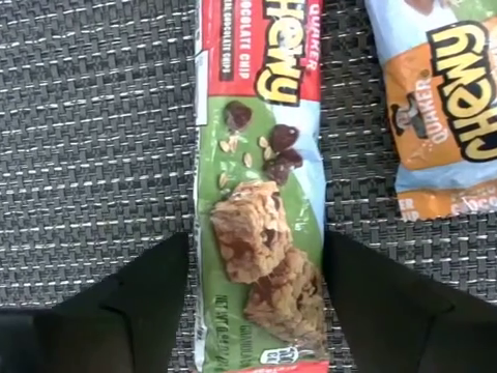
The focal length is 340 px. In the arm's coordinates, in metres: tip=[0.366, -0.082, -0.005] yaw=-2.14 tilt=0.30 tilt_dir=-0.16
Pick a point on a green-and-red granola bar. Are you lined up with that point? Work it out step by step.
Green-and-red granola bar: at (259, 197)
Spot straight below the gripper: (259, 248)
Gap right in the image ≈ 0.000 m
Gap up in the image ≈ 0.018 m
Image right, in the arm's axes = (cos(yaw), sin(yaw)) = (cos(-2.14), sin(-2.14)) = (-0.539, -0.842)
Image up, in the arm's axes = (-sin(yaw), cos(yaw)) = (0.842, -0.539)
Move = gap right × image right + gap up × image up = 0.000 × (-0.539, -0.842) + 0.018 × (0.842, -0.539) = (0.015, -0.010) m
Goal = tip + move = (0.366, -0.082) + (0.015, -0.010) = (0.381, -0.092) m
Distance to move = √(0.015² + (-0.010)²) = 0.018 m
Lined up (within 0.02 m)? 0.018 < 0.02, so yes
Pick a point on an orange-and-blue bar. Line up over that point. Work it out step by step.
Orange-and-blue bar: at (469, 104)
Spot straight below the gripper: (259, 248)
Gap right in the image ≈ 0.052 m
Gap up in the image ≈ 0.041 m
Image right, in the arm's axes = (cos(yaw), sin(yaw)) = (cos(-2.14), sin(-2.14)) = (-0.539, -0.842)
Image up, in the arm's axes = (-sin(yaw), cos(yaw)) = (0.842, -0.539)
Move = gap right × image right + gap up × image up = 0.052 × (-0.539, -0.842) + 0.041 × (0.842, -0.539) = (0.006, -0.066) m
Goal = tip + move = (0.366, -0.082) + (0.006, -0.066) = (0.372, -0.148) m
Distance to move = √(0.006² + (-0.066)²) = 0.066 m
Lined up before moving (within 0.02 m)? 0.066 ≥ 0.02, so no
